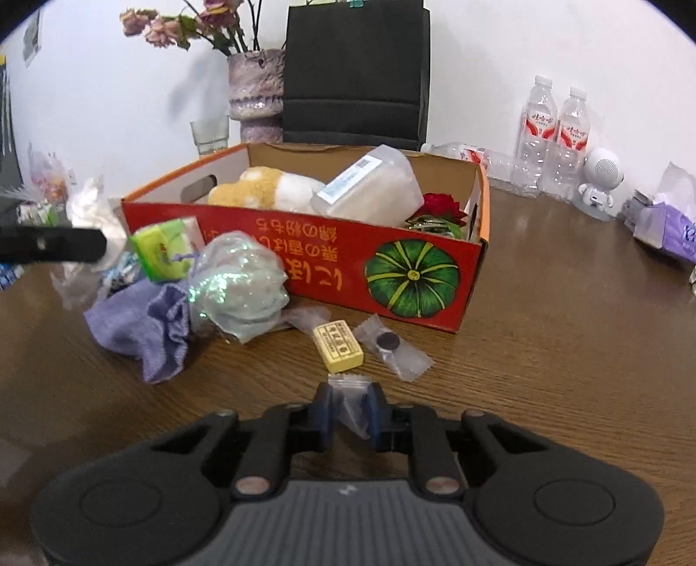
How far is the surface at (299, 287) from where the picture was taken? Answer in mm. It's roughly 239 mm from the lens.
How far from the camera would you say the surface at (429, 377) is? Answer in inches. Somewhere near 7 in.
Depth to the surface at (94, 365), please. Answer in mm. About 187 mm from the camera.
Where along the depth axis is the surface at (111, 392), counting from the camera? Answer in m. The depth is 0.17 m.
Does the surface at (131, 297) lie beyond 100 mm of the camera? yes
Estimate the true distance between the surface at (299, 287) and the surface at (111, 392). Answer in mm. 159 mm or so.
